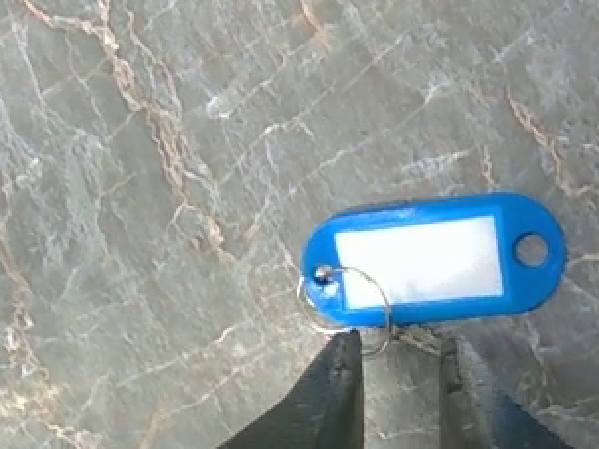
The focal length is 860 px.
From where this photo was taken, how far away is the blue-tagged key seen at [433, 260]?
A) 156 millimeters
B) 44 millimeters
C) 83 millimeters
A)
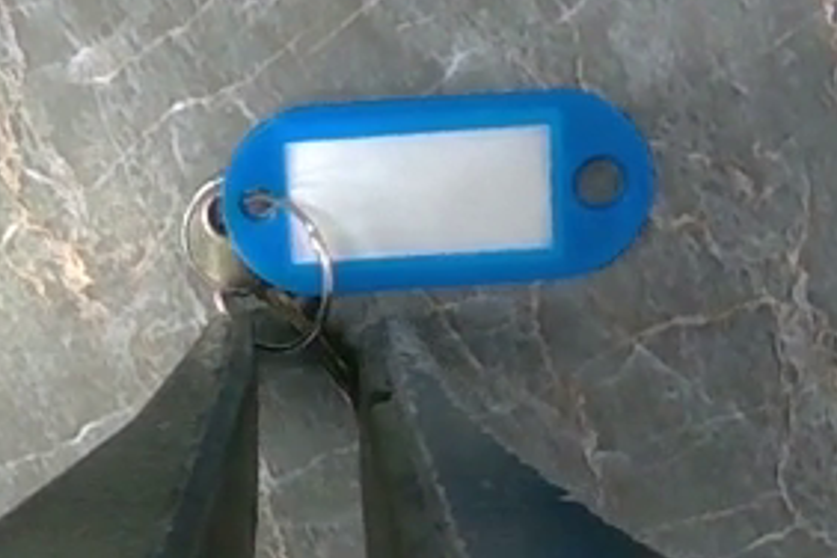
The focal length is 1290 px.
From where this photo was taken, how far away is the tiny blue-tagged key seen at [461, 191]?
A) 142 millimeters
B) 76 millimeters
A)
